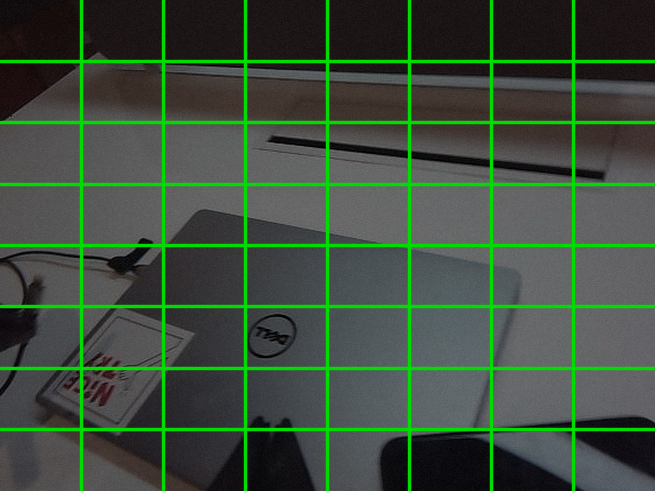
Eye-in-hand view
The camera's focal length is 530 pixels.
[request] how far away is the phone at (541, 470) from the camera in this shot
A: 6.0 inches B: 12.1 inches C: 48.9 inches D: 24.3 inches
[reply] B
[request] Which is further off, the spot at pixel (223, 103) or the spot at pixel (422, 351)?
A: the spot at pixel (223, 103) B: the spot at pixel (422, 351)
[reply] A
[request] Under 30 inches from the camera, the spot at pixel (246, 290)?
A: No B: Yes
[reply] B
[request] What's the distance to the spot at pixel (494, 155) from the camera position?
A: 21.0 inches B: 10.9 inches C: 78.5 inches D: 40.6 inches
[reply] A
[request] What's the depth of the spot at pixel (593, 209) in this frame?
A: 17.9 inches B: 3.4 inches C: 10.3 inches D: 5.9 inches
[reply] A
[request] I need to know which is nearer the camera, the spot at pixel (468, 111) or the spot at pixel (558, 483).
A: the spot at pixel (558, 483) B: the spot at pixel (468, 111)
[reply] A
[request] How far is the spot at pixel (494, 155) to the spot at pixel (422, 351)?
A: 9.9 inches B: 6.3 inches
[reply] A
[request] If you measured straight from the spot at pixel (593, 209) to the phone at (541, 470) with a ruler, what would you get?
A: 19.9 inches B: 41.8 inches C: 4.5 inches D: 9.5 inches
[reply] D
